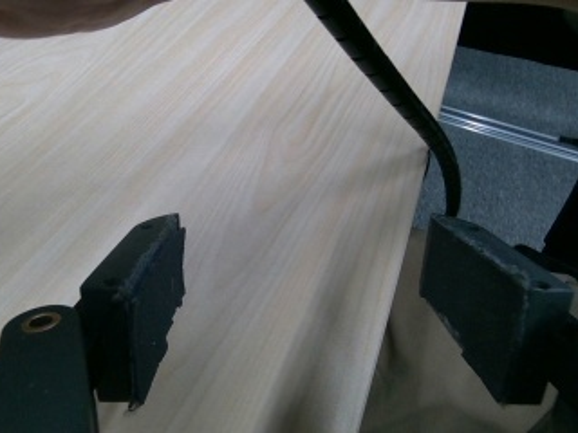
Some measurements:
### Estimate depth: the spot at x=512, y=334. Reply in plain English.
Somewhere near 7.4 cm.

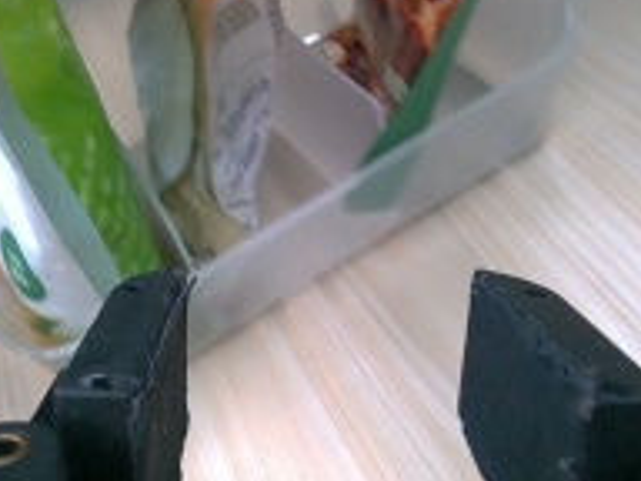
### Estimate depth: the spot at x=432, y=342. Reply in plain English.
Somewhere near 25.7 cm.

